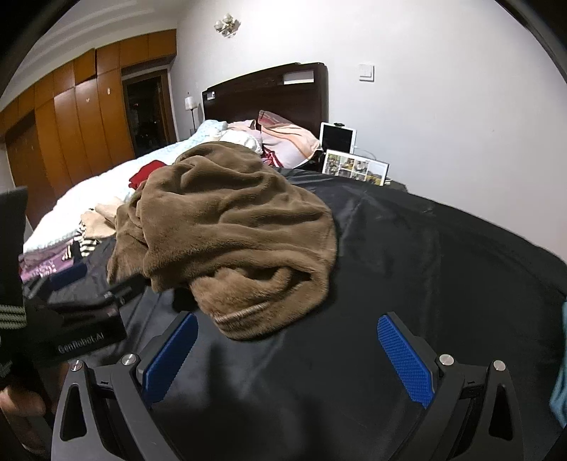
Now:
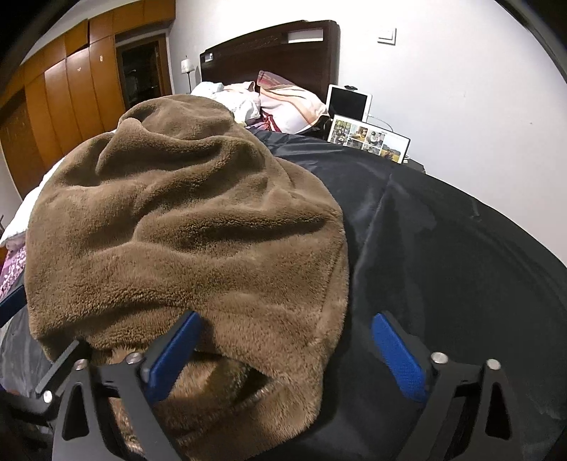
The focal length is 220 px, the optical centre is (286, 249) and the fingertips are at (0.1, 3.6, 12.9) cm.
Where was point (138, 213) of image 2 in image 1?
[222, 209]
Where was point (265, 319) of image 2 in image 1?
[298, 251]
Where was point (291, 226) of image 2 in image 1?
[304, 217]
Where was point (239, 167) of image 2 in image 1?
[272, 189]
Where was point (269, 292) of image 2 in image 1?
[297, 243]
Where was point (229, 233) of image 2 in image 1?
[274, 220]
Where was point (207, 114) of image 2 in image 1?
[247, 157]
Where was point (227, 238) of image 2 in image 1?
[272, 222]
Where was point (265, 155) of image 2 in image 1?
[285, 183]
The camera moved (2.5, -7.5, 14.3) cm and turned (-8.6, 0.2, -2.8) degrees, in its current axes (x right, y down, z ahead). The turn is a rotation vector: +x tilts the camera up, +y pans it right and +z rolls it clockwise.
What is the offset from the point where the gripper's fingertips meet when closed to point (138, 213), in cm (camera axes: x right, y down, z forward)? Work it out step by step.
Same point in image 1: (222, 209)
Lens distortion: too large to triangulate
Depth ≈ 13.6 cm
Right of the camera ≈ -11.1 cm
Down from the camera ≈ -2.7 cm
Offset = (right, down, depth) - fingertips = (-11.1, -2.7, 13.6) - (0.1, 3.6, 12.9) = (-11.2, -6.3, 0.7) cm
Would closing now pinch that exact spot? no
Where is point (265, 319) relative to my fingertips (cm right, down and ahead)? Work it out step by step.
Same point in image 1: (298, 251)
Lens distortion: small
Without the rotation = (298, 251) rotated by (8.6, -0.2, 2.8) degrees = (298, 218)
Disparity in y = 218 - 319 = -101 px
Pixels from centre = 218 - 249 = -31 px
Depth = (focal length × move down - pixels from centre × move ahead) / disparity = (220 × (-7.5) - (-31) × 14.3) / (-101) = (-1650 - (-443.3)) / (-101) = -1206.7 / (-101) = 11.9 cm
Right of the camera ≈ -1.2 cm
Down from the camera ≈ 4.0 cm
Offset = (right, down, depth) - fingertips = (-1.2, 4.0, 11.9) - (0.1, 3.6, 12.9) = (-1.3, 0.4, -1.0) cm
Would closing now pinch that exact spot? yes
